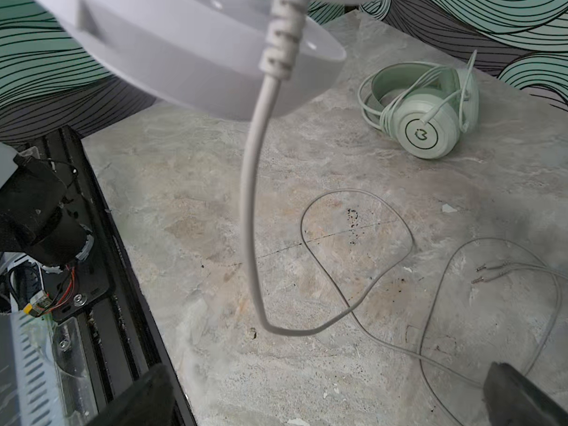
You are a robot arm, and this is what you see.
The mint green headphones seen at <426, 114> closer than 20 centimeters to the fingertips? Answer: Nope
